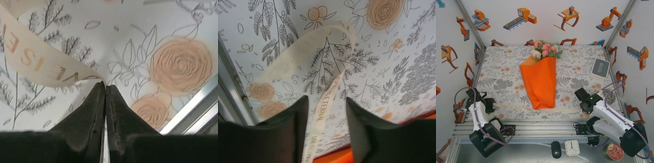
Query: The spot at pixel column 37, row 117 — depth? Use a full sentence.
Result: Looking through the camera, the spot at pixel column 37, row 117 is about 20.1 centimeters away.
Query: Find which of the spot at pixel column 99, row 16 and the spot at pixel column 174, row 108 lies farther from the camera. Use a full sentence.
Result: Of the spot at pixel column 99, row 16 and the spot at pixel column 174, row 108, the camera is farther from the spot at pixel column 174, row 108.
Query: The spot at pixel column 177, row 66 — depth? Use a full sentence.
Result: The photo places the spot at pixel column 177, row 66 at a depth of 17.3 centimeters.
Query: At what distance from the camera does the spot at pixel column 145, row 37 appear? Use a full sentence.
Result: The depth of the spot at pixel column 145, row 37 is 16.6 centimeters.
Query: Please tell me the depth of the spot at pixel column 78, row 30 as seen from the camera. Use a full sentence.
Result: In this image, the depth of the spot at pixel column 78, row 30 is roughly 16.7 centimeters.
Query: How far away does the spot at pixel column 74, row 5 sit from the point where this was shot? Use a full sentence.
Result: The estimated depth of the spot at pixel column 74, row 5 from the camera is 16.0 centimeters.
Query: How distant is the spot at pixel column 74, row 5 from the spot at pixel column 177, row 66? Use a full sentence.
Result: The distance of the spot at pixel column 177, row 66 from the spot at pixel column 74, row 5 is about 7.5 centimeters.
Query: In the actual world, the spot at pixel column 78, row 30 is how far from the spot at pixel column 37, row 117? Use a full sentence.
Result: From the spot at pixel column 78, row 30 to the spot at pixel column 37, row 117 it is 7.5 centimeters.
